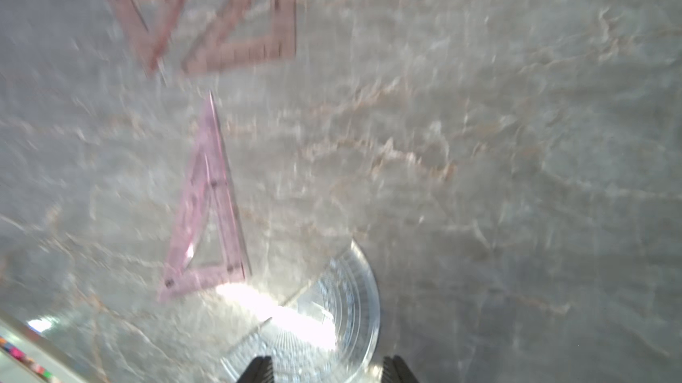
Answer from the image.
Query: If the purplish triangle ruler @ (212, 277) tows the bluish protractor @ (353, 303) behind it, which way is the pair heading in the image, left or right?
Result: left
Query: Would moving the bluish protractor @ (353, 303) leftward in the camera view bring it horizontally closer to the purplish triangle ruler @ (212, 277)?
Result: yes
